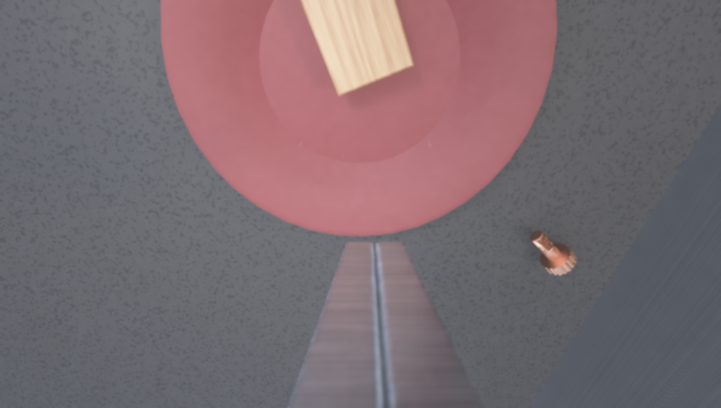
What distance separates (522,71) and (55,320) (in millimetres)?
328

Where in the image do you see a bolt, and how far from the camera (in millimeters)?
(553, 255), 212 millimeters

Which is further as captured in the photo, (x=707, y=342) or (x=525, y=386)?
(x=707, y=342)

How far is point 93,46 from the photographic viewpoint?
0.544 feet

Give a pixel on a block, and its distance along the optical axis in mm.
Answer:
(359, 40), 146 mm

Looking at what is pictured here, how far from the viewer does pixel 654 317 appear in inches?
17.80

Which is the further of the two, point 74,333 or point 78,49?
point 74,333

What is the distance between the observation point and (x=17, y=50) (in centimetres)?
16.6

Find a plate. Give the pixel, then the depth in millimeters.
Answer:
(368, 133), 185 millimeters

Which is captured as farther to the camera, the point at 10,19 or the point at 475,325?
the point at 475,325

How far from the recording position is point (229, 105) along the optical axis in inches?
6.64

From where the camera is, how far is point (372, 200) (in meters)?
0.19

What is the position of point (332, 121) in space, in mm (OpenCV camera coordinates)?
(-14, -43, 181)

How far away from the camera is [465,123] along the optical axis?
0.18m

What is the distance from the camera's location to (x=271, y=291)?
23.7cm

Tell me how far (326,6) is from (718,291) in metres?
0.50

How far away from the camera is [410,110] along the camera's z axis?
18.0 cm

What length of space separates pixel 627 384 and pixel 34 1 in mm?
684

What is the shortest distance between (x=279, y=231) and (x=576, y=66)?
7.22 inches

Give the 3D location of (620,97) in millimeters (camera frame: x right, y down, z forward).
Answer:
(135, -56, 183)
